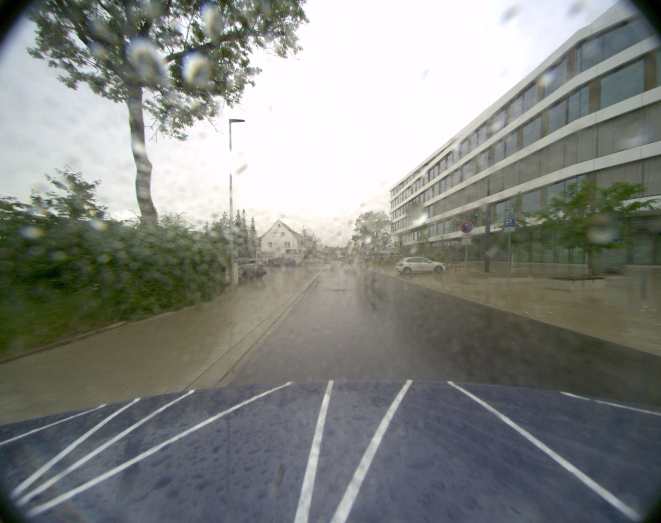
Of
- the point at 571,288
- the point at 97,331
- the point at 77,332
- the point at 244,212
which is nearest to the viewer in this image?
the point at 77,332

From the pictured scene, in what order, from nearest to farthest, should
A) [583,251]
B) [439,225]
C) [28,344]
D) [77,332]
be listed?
[28,344], [77,332], [583,251], [439,225]

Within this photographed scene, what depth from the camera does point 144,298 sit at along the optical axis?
5806mm

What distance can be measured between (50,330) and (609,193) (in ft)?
74.2

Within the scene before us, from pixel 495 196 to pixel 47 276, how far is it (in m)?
42.1

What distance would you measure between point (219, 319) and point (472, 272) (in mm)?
21217

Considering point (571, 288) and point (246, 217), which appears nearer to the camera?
point (571, 288)

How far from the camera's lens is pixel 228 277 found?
11.1 meters

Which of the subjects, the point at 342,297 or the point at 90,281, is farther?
the point at 342,297

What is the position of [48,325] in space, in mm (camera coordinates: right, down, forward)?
(-5394, 1177, 4425)

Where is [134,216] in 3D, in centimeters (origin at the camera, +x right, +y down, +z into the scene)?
(-991, -236, 1167)

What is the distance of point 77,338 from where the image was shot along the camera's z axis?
4653mm

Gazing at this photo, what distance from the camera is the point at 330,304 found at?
346 inches

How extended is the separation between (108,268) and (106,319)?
128cm

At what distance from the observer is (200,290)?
26.6 ft

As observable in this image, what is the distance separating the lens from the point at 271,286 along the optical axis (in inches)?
566

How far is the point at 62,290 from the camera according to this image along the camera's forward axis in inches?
241

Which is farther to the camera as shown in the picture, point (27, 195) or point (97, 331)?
point (27, 195)

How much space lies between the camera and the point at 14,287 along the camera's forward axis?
18.5 ft

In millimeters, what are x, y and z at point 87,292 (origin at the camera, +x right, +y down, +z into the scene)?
(-6209, 708, 5886)

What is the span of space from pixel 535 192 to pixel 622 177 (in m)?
8.21

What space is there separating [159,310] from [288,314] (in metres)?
3.69

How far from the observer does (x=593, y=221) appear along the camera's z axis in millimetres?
12725
